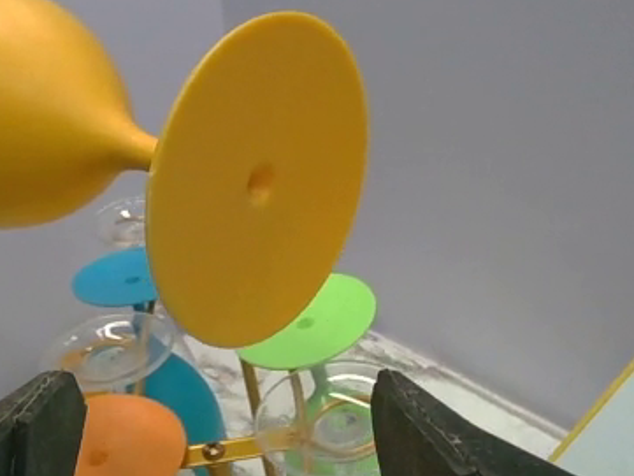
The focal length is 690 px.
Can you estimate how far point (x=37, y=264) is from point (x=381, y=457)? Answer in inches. Roughly 30.8 in.
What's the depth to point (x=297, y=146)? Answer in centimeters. Maybe 15.2 cm.
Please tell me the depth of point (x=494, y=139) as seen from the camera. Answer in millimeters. Roughly 675 mm.
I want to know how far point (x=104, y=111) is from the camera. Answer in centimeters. I'd estimate 18.5 cm.
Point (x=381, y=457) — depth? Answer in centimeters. Looks like 13.7 cm.
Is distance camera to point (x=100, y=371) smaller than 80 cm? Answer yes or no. Yes
